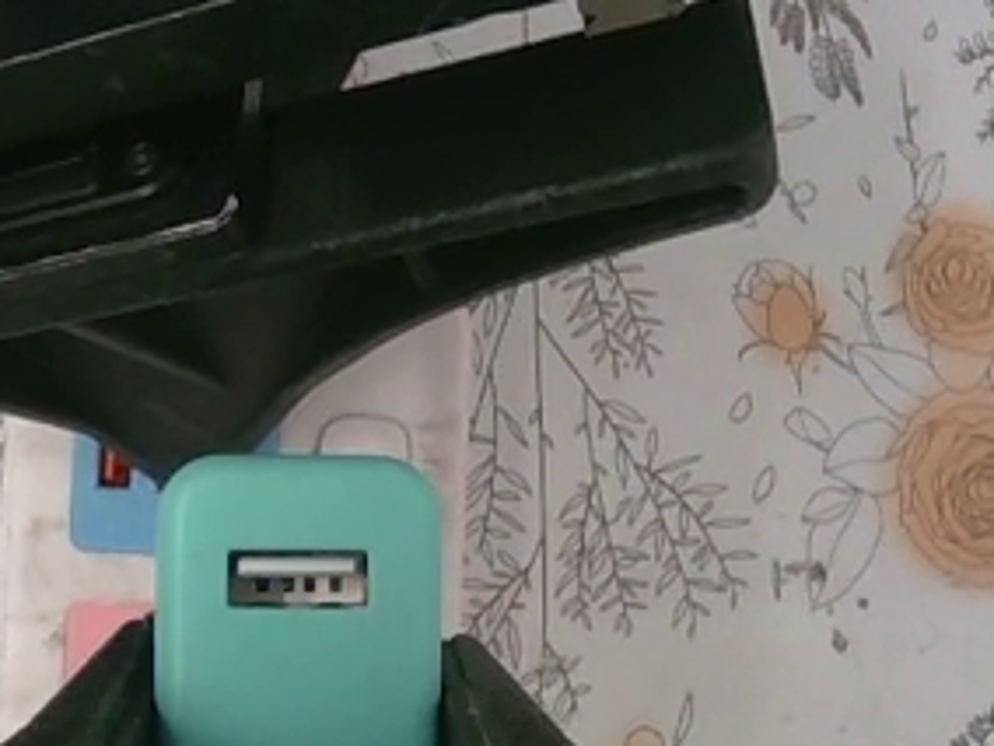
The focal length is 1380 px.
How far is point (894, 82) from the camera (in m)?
0.281
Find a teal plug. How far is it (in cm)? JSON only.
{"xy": [299, 562], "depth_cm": 12.1}
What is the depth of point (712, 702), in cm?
27.0
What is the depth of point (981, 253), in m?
0.282
